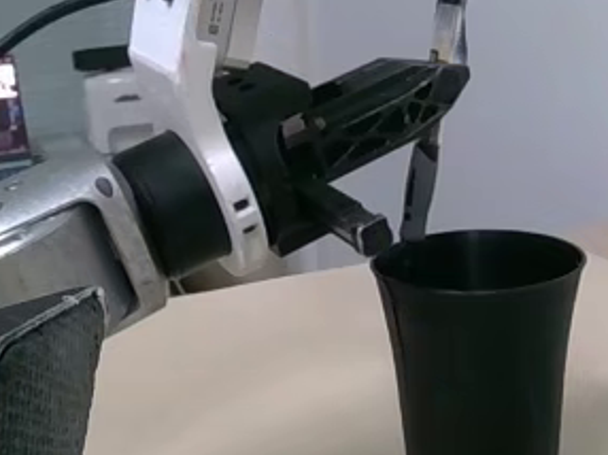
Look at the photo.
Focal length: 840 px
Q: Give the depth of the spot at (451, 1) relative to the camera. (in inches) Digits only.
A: 11.7
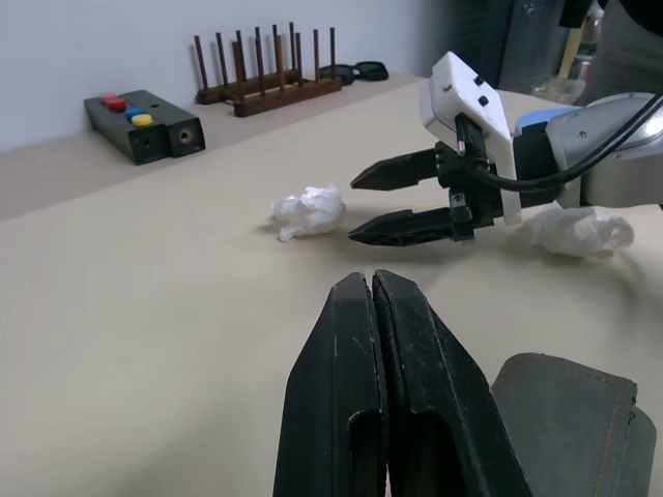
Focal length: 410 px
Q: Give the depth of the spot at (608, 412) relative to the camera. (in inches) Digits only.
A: 6.3
